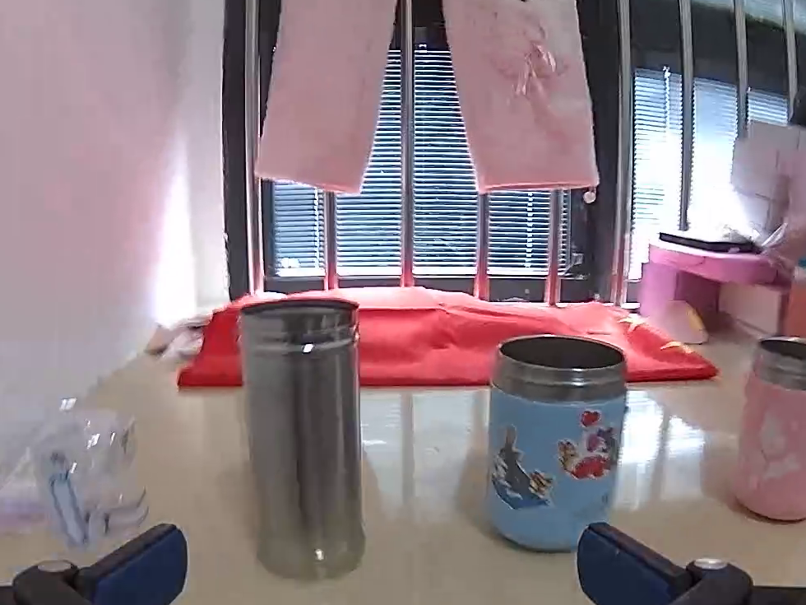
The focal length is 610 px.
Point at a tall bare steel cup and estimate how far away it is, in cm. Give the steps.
Location: (303, 438)
Edges: (247, 442), (360, 438)
Apparent size = sqrt((360 - 247)^2 + (442 - 438)^2) = 113 px
Actual size ≈ 6.1 cm
Distance = focal length * actual size / apparent size = 610 * 6.1 / 113 = 32.9 cm
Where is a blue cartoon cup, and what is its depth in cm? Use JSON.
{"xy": [553, 444], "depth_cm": 32.5}
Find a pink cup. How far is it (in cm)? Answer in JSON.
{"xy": [794, 438], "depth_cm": 34.0}
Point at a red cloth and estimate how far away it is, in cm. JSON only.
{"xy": [445, 343], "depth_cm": 79.5}
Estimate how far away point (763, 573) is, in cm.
31.5
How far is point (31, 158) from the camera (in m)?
0.50
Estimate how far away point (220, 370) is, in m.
0.70
